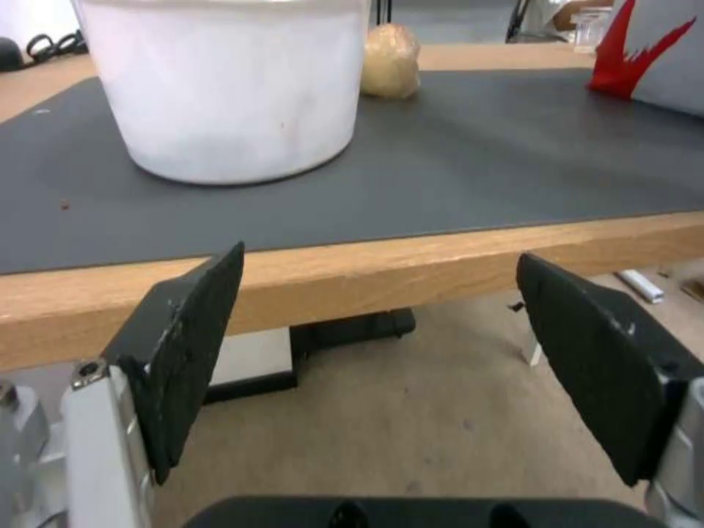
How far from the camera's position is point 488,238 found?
0.224 metres

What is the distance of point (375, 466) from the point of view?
0.955 metres

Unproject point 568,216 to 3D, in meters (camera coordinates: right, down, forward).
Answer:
(0.149, -0.026, 0.241)

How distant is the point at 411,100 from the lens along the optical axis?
1.401 feet

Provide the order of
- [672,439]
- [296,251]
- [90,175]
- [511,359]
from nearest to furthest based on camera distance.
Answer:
[672,439], [296,251], [90,175], [511,359]

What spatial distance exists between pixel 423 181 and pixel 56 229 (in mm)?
244

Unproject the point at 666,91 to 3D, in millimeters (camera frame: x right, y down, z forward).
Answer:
(366, -153, 406)

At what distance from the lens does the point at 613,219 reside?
9.56 inches

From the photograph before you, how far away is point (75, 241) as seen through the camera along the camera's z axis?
208mm

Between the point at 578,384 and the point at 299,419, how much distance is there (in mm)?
1027

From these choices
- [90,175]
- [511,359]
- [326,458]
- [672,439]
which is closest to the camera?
[672,439]

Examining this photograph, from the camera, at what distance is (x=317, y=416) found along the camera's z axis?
3.476ft

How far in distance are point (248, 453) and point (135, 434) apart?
1001 millimetres

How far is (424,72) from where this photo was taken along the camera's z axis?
0.543 m

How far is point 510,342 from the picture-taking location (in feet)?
4.253

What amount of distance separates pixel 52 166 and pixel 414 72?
368 mm

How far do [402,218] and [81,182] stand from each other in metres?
0.234

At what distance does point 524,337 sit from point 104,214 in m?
1.365

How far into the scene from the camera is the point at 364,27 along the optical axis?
0.262 m

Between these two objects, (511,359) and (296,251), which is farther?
(511,359)

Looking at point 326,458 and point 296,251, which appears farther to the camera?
point 326,458

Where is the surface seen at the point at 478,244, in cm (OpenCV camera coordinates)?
(7.9, -1.1, 21.9)
